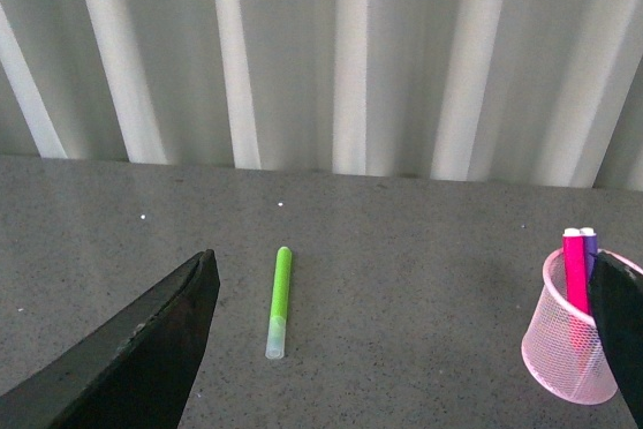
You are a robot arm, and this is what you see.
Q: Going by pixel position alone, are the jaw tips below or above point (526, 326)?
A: Above.
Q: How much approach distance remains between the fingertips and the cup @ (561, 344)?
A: 16.7cm.
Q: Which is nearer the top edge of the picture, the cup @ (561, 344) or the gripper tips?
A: The gripper tips.
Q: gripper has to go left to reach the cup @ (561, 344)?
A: Nope.
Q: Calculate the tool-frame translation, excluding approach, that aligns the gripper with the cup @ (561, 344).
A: Right: 15.2cm, then down: 22.6cm.
